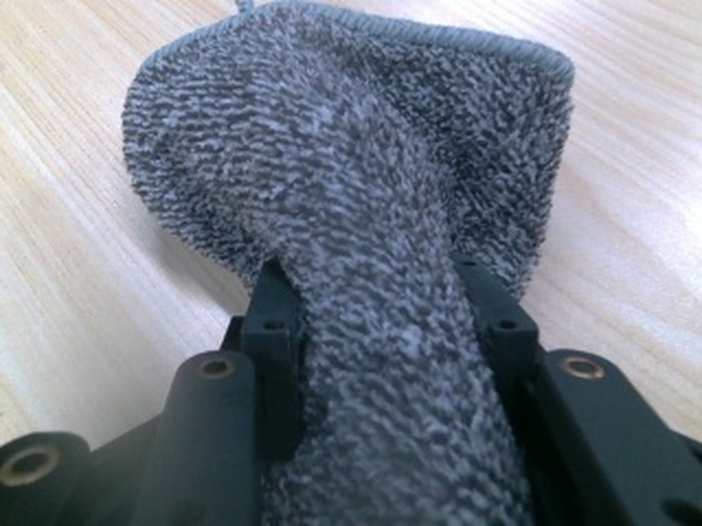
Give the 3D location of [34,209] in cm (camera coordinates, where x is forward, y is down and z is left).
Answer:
(12.4, -1.5, 8.6)

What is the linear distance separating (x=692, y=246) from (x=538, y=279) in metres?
0.054

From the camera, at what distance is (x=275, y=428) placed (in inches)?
2.81

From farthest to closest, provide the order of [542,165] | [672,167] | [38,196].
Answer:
[672,167] → [38,196] → [542,165]

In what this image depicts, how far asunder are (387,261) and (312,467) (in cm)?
3.4

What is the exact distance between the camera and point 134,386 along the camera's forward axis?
0.104 m

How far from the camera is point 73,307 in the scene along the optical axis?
0.111 meters

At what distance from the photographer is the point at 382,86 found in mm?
105

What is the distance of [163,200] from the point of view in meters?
0.102

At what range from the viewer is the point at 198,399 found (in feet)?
0.202

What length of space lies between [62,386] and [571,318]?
4.75 inches

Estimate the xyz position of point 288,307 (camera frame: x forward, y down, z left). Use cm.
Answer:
(7.9, 0.7, 1.0)

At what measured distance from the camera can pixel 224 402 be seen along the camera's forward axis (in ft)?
0.202

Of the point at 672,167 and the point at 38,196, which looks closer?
the point at 38,196

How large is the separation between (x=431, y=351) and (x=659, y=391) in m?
0.074

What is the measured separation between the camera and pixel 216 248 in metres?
0.098

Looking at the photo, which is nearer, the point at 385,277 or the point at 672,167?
the point at 385,277

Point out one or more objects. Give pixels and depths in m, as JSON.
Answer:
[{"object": "grey knitted cloth", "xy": [356, 207], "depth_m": 0.084}]
